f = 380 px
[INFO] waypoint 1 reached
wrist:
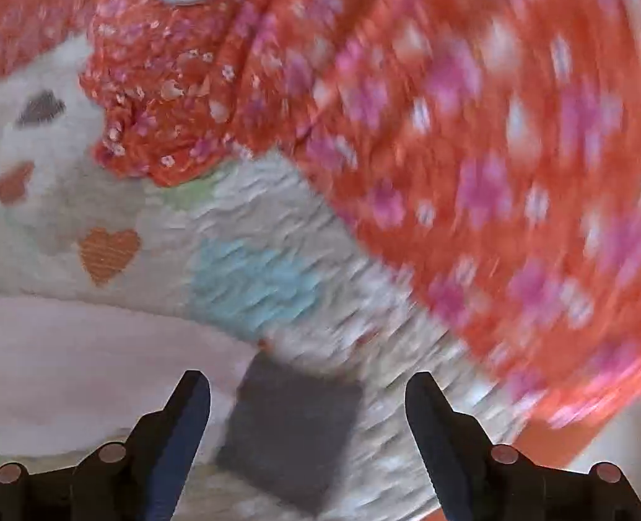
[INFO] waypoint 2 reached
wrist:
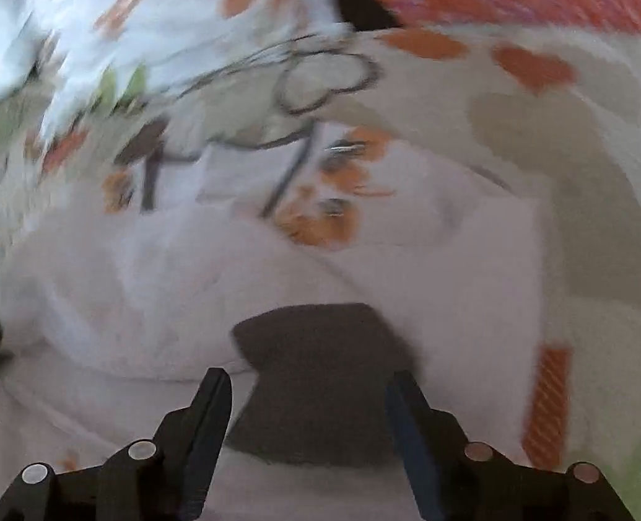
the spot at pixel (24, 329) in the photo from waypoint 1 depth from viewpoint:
237 mm.
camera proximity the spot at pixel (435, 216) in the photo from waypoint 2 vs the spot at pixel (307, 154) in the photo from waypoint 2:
The spot at pixel (435, 216) in the photo from waypoint 2.
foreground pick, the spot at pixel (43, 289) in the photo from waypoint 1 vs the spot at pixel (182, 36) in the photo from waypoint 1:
The spot at pixel (43, 289) in the photo from waypoint 1.
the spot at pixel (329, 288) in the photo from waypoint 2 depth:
187 mm.
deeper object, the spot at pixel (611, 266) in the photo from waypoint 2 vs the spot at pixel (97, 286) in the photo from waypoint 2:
The spot at pixel (97, 286) in the photo from waypoint 2.
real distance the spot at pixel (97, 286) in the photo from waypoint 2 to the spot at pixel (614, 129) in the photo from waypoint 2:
433 mm.
